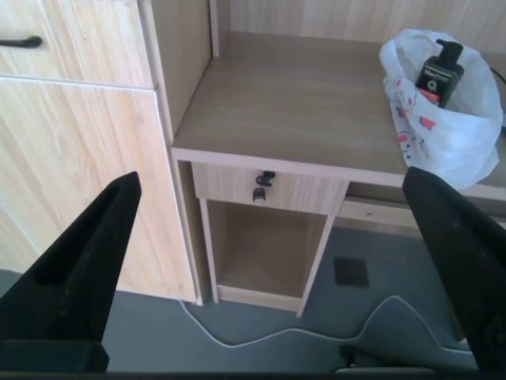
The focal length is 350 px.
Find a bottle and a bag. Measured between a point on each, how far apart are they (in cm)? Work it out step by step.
Bottle: pixel (441, 74), depth ≈ 55.1 cm
Bag: pixel (447, 137), depth ≈ 43.8 cm
Gap across the image ≈ 13.5 cm
Depth gap = 55.1 - 43.8 = 11.3 cm
Total distance = √(gap across the image² + depth gap²) = √(13.5² + 11.3²) = 17.6 cm
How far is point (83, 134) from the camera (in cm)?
55.2
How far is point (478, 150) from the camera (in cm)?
44.2
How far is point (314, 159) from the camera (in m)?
0.535
